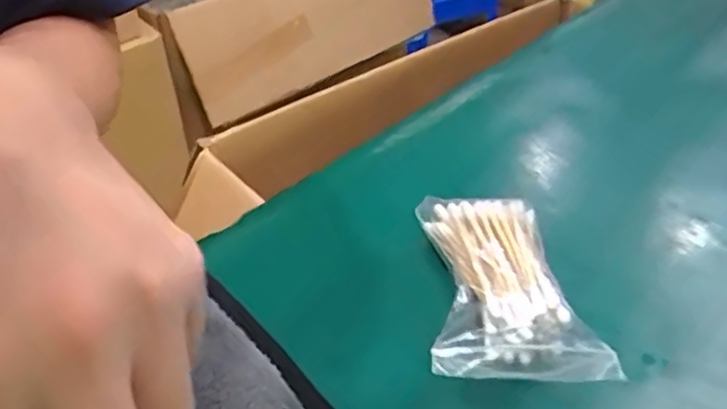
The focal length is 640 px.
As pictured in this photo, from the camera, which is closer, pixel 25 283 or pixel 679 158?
pixel 25 283

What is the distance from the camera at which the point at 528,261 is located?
0.239m

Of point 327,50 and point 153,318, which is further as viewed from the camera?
point 327,50

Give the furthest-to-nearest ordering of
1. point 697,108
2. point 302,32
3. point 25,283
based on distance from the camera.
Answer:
point 302,32, point 697,108, point 25,283

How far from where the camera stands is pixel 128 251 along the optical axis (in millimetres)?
153

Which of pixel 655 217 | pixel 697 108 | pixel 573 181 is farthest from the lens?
pixel 573 181

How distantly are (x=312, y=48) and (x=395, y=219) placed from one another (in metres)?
0.852

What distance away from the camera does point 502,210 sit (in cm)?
26.8

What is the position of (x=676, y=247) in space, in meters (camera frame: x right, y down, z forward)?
(0.291, 0.040, 0.595)

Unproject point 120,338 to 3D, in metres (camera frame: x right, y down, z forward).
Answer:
(-0.055, 0.030, 0.145)

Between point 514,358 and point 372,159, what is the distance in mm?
140

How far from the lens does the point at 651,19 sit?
0.515 meters

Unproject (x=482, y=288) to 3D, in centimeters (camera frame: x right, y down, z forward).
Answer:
(4.2, 3.0, 22.7)

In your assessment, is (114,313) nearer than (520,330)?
Yes

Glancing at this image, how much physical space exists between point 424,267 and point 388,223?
2.6 cm

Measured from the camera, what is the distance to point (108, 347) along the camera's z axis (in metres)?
0.142

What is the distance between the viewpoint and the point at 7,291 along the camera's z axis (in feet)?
0.437

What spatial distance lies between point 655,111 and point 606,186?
0.447 feet

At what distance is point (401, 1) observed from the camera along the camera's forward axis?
1117 millimetres

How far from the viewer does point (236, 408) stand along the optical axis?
0.703ft

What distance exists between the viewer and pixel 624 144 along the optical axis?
23.06 inches

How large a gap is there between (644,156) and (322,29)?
66.7 centimetres

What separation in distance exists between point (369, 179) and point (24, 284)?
0.194 m
